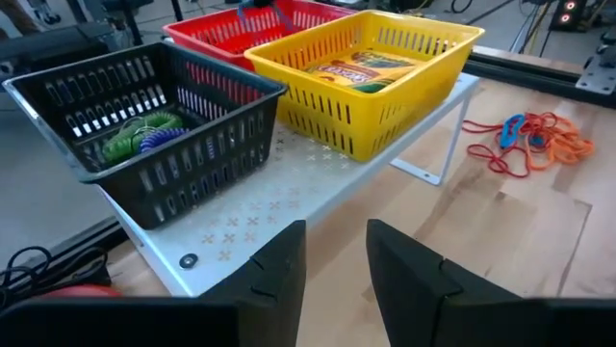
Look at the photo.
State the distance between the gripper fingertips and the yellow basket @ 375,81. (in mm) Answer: 139 millimetres
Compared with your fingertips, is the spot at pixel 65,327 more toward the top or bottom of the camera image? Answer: Bottom
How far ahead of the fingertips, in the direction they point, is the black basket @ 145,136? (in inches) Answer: 4.5 inches
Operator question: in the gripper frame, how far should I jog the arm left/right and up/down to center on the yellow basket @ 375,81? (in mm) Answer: Right: 34 millimetres, up: 44 millimetres
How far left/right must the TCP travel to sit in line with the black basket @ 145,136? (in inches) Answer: Left: 4.9 inches
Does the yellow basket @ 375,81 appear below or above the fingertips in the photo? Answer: Above
